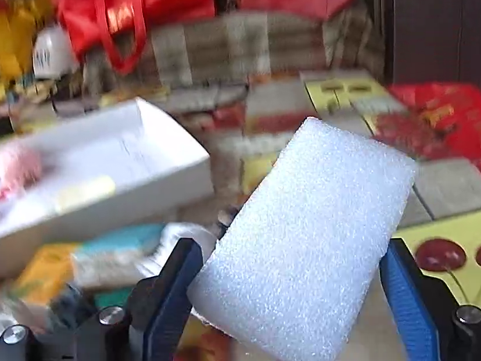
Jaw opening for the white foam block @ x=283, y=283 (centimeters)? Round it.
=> Close to 5 cm.
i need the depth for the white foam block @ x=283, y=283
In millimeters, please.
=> It's about 100 mm away.
